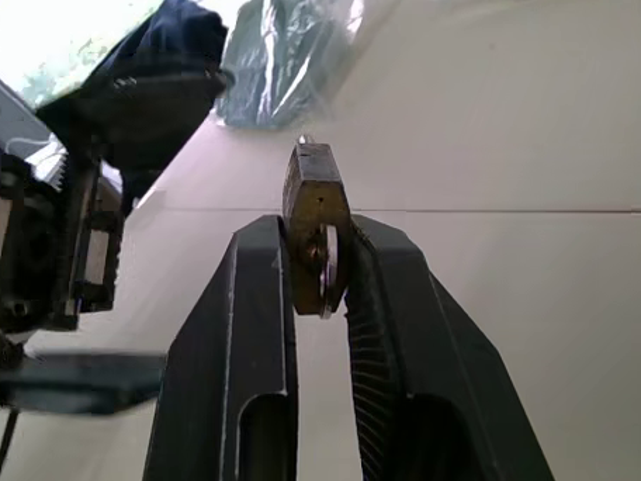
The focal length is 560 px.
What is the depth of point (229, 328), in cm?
6.6
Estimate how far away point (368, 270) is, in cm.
7.8
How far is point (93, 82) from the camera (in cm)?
16.1
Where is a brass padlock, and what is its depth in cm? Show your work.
Pixel: (316, 211)
Endpoints: (285, 231), (351, 222)
Size in pixels = √((351 − 285)² + (231 − 222)²) = 67 px
True size ≈ 1.1 cm
Distance from the camera = focal length × true size / size in pixels = 560 × 1.1 / 67 = 9.2 cm
